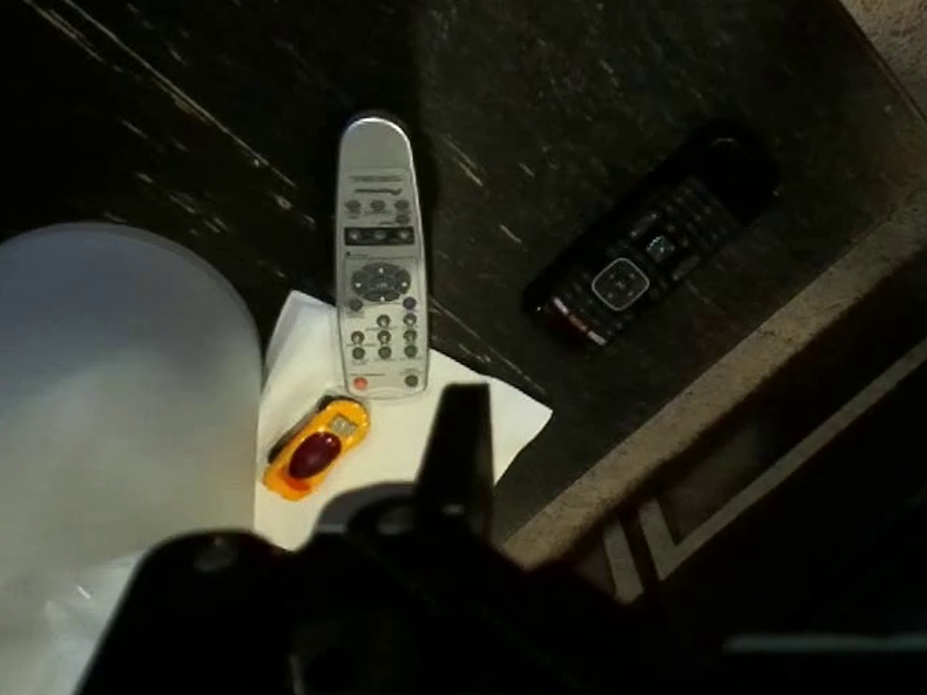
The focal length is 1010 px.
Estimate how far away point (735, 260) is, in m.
0.580
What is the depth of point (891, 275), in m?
1.075
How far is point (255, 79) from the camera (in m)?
0.488
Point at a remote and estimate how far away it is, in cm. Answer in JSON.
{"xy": [381, 252], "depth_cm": 51.6}
